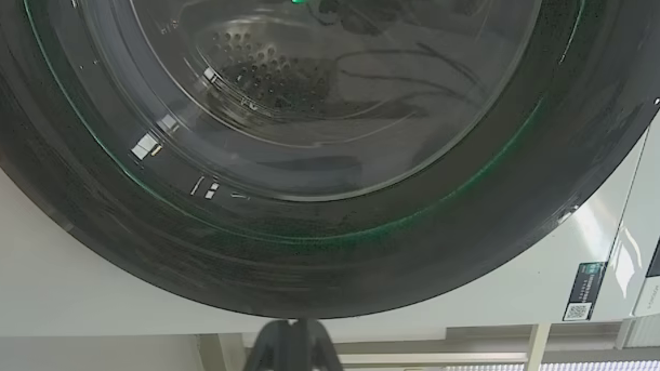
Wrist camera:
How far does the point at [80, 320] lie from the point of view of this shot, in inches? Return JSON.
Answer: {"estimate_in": 18.7}
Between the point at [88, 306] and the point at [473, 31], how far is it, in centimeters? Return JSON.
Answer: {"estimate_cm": 39.7}
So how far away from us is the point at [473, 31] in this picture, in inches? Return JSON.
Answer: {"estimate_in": 14.7}
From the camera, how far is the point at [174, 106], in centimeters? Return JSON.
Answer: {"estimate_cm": 40.6}
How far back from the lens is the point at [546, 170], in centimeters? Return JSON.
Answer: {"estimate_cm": 36.3}
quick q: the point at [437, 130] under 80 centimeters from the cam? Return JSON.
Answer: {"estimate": true}
